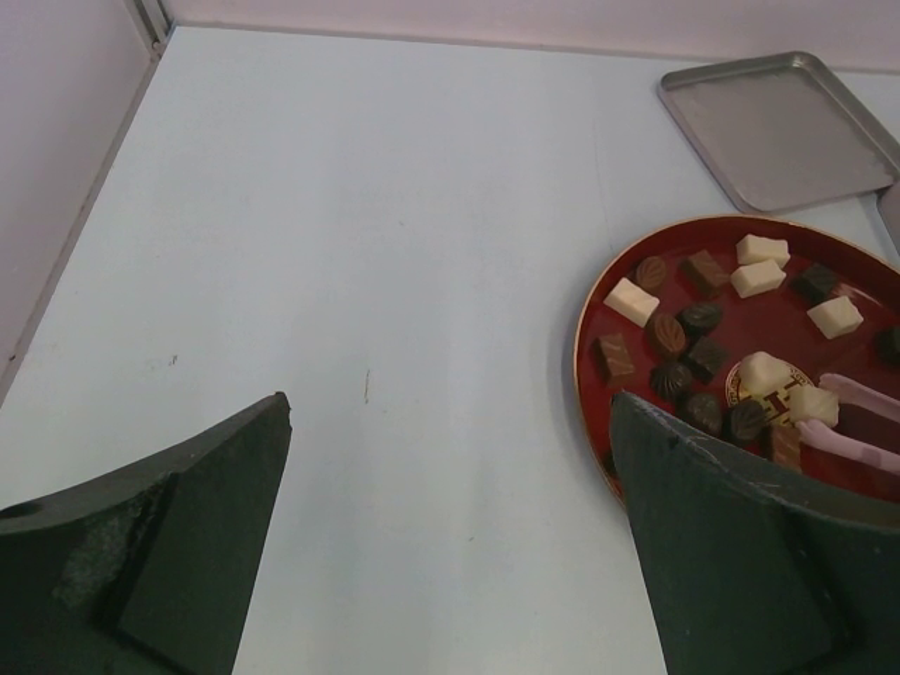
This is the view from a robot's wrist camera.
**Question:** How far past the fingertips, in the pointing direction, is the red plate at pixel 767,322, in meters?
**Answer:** 0.196 m

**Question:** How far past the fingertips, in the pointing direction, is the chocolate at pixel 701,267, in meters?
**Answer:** 0.233 m

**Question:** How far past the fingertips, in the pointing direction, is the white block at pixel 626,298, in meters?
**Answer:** 0.203 m

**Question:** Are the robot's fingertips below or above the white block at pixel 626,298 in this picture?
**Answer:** Below

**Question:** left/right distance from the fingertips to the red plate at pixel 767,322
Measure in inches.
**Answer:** 9.6 in to the right

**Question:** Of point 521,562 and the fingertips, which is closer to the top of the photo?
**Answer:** The fingertips

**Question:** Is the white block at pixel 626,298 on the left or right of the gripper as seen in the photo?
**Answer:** Right

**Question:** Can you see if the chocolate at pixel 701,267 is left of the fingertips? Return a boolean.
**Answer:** False

